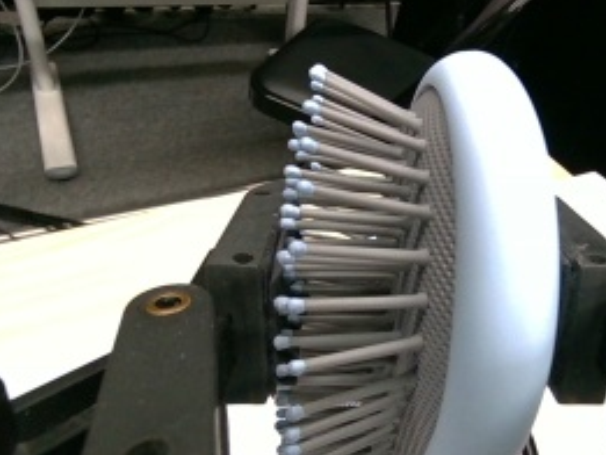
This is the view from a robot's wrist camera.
How far off is the spot at pixel x=579, y=89 from whoever took this picture? 1057 millimetres
is the spot at pixel x=467, y=233 further away than 100 millimetres from cam No
For the spot at pixel x=600, y=94 and the spot at pixel x=244, y=59, whose distance to the camera is larger? The spot at pixel x=244, y=59
From where this photo was taken, how far away is the spot at pixel x=516, y=98? 79 millimetres
In this picture, how far from the camera is the spot at pixel x=426, y=221? 86 millimetres
What distance is there between the spot at pixel x=368, y=312 and the spot at pixel x=426, y=221? 19 millimetres
depth of the spot at pixel x=368, y=312 88 millimetres
